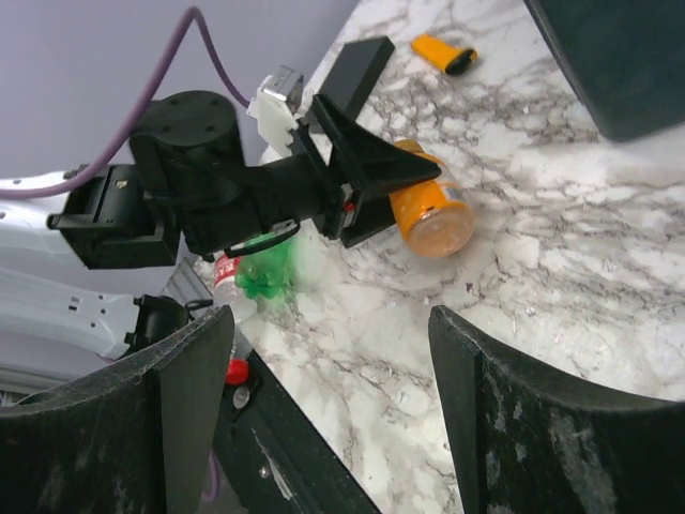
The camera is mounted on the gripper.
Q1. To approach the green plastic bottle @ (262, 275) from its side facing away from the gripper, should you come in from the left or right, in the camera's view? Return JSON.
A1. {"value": "left"}

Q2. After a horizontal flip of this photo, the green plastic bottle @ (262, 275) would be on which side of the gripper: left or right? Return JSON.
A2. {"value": "right"}

